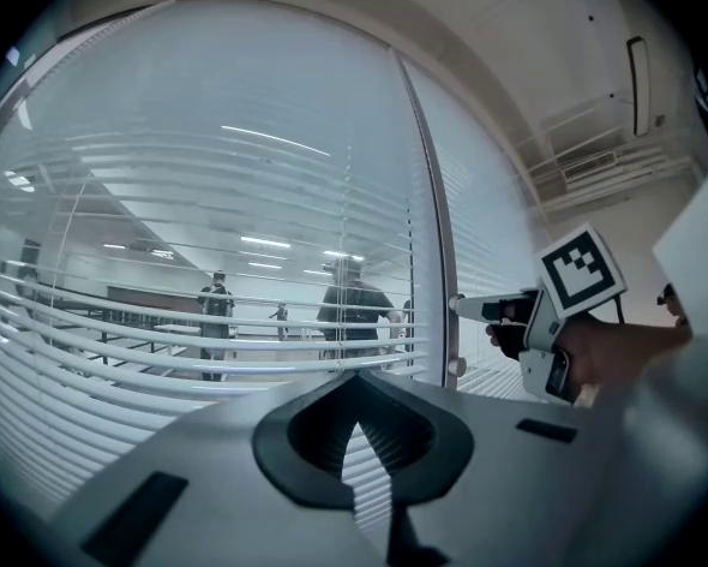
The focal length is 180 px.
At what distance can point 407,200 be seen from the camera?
10.64 inches

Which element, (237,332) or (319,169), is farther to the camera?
(319,169)

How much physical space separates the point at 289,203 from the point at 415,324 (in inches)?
8.73

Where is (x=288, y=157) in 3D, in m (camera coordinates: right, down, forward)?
(-0.079, -0.152, 0.188)

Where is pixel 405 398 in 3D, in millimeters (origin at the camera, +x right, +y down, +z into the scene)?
(22, 50, 69)

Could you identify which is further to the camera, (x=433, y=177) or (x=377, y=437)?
(x=433, y=177)

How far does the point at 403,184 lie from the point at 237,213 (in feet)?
0.812

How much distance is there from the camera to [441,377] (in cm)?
24.1

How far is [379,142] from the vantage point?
0.872ft

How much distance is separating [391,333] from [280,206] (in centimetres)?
20.2

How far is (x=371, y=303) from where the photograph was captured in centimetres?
22.2

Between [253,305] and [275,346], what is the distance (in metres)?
0.044

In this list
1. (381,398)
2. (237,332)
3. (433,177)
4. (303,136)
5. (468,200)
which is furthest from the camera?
(468,200)

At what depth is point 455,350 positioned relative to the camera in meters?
0.250

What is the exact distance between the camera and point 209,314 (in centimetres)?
13.8

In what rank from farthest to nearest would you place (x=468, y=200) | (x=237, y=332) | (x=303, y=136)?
(x=468, y=200) > (x=303, y=136) > (x=237, y=332)

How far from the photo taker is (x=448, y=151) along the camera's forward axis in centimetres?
38.3

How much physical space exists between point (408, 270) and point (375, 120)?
290mm

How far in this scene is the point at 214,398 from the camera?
122 millimetres

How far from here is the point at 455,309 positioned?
0.810ft

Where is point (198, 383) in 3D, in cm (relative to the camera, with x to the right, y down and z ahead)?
(-13.9, 8.9, 12.0)

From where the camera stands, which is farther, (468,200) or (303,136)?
(468,200)

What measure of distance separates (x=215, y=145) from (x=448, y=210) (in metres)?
0.359
